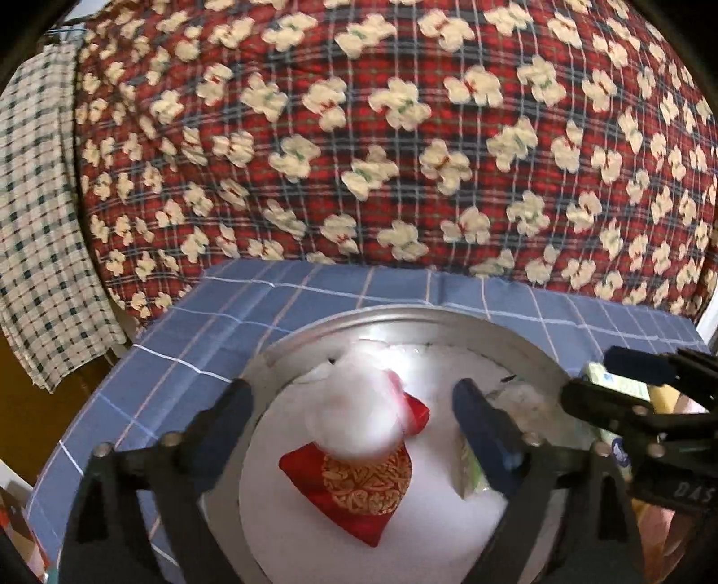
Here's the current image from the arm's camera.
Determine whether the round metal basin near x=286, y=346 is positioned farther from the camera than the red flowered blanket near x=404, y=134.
Nope.
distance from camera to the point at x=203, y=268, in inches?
21.1 in.
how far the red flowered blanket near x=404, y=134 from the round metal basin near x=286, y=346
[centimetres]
29.1 cm.
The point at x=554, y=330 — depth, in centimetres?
30.5 cm.
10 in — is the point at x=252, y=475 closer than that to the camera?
Yep.
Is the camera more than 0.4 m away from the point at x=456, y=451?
Nope.
